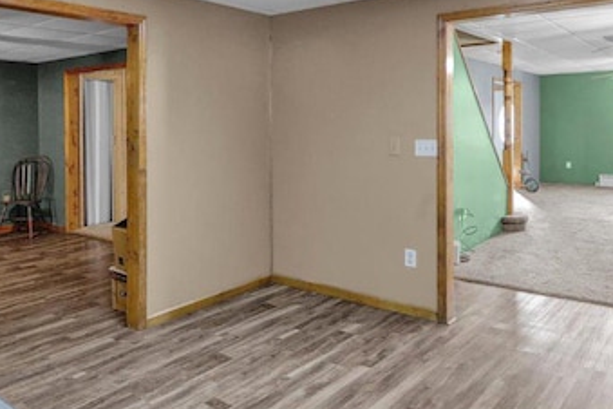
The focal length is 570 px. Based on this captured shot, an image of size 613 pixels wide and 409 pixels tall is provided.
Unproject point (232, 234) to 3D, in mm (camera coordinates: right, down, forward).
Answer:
(-614, 233, 4644)

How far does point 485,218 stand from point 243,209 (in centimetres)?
348

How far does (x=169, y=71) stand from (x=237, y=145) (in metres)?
0.91

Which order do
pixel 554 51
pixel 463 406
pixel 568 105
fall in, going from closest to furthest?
pixel 463 406 → pixel 554 51 → pixel 568 105

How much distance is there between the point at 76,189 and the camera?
7.12 metres

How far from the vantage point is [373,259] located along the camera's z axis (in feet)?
14.7

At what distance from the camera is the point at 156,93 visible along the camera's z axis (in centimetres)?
390

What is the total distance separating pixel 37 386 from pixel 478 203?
5167mm

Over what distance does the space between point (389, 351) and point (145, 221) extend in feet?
5.97

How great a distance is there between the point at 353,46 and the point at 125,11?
68.8 inches

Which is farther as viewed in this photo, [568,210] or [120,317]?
[568,210]

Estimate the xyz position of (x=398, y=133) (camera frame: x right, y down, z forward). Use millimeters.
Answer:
(673, -540, 4240)

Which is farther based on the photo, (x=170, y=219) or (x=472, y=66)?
(x=472, y=66)

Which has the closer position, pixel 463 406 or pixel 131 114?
pixel 463 406

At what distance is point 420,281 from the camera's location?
4263 millimetres

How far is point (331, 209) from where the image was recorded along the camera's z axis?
4668mm

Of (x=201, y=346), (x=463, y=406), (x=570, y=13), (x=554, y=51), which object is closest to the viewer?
(x=463, y=406)

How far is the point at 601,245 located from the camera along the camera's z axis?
6628 mm

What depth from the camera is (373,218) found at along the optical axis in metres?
4.46

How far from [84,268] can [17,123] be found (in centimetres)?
289

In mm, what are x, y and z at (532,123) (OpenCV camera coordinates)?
(4781, -1758, 12427)

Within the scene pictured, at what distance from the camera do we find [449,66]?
4.03 meters

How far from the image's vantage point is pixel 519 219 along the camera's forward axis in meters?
7.45
